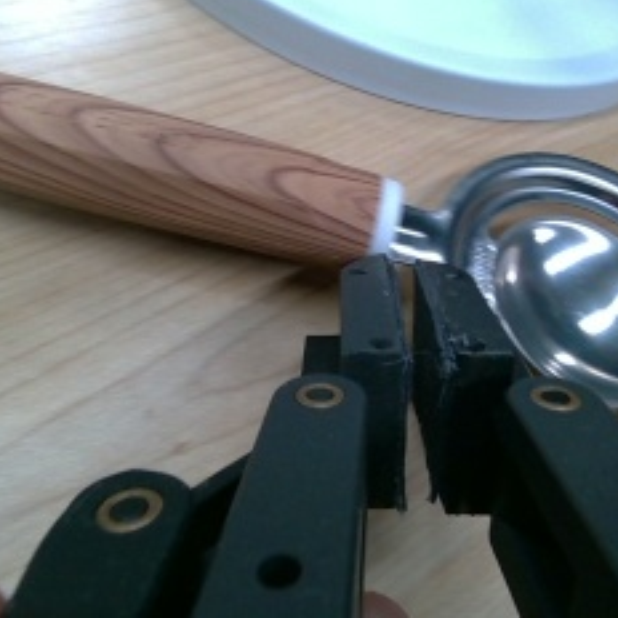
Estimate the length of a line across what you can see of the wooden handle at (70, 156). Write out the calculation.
True span: about 2.0 cm
Edges: (58, 204), (86, 93)
Span in pixels = sqrt((86 - 58)^2 + (204 - 93)^2) = 114 px
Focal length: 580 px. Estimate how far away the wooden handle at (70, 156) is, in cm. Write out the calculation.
Distance = focal length * true span / span in pixels = 580 * 2.0 / 114 = 10.2 cm
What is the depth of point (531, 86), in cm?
14.8
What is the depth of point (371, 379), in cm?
7.2
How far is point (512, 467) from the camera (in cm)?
7.0
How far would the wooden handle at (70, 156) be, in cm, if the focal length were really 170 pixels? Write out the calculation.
Distance = focal length * true span / span in pixels = 170 * 2.0 / 114 = 3.0 cm
